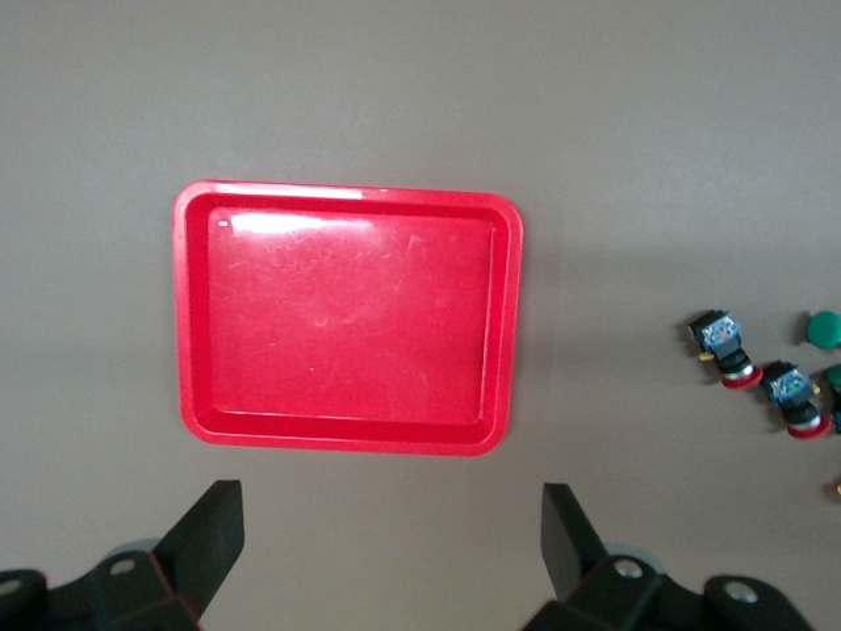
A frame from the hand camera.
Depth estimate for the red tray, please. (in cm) roughly 52.5 centimetres
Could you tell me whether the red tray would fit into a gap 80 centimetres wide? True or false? true
